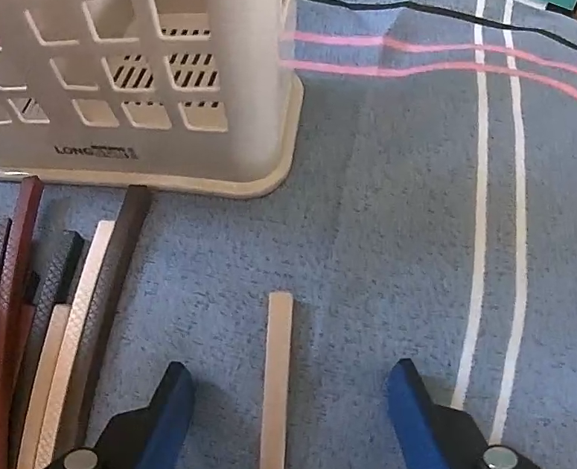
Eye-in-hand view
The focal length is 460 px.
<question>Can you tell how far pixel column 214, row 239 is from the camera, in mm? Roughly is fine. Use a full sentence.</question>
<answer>From the viewpoint of this photo, pixel column 214, row 239 is 145 millimetres away.</answer>
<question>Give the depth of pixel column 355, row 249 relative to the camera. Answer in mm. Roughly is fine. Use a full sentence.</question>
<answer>The estimated depth of pixel column 355, row 249 from the camera is 139 millimetres.</answer>
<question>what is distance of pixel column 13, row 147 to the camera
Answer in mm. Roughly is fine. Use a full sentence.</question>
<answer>The camera is separated from pixel column 13, row 147 by 146 millimetres.</answer>
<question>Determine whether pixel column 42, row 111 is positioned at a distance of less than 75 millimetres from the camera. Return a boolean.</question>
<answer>False</answer>
